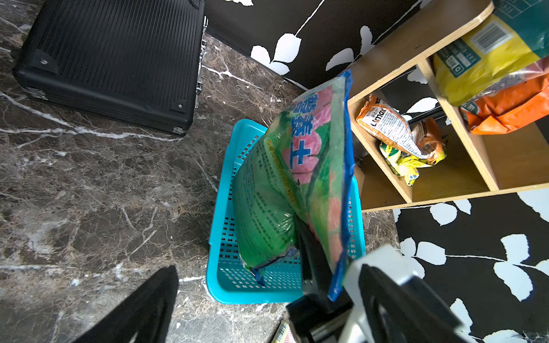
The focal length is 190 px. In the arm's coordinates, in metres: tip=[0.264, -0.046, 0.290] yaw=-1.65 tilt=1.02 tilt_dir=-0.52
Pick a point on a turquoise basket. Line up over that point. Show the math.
Turquoise basket: at (233, 287)
Where the gripper would land: (170, 262)
Error right in the picture ≈ 0.067 m
Error up in the picture ≈ -0.028 m
Picture right, in the arm's axes = (cos(yaw), sin(yaw)) = (cos(-1.65), sin(-1.65)) = (-0.079, -0.997)
Picture up, in the arm's axes = (-sin(yaw), cos(yaw)) = (0.997, -0.079)
Move = error right × picture right + error up × picture up = 0.067 × (-0.079, -0.997) + (-0.028) × (0.997, -0.079) = (-0.033, -0.065) m
Target = tip + move = (0.264, -0.046) + (-0.033, -0.065) = (0.231, -0.111) m
Distance to move = √((-0.033)² + (-0.065)²) = 0.073 m
Lined up before moving (within 0.02 m)? 0.073 ≥ 0.02, so no
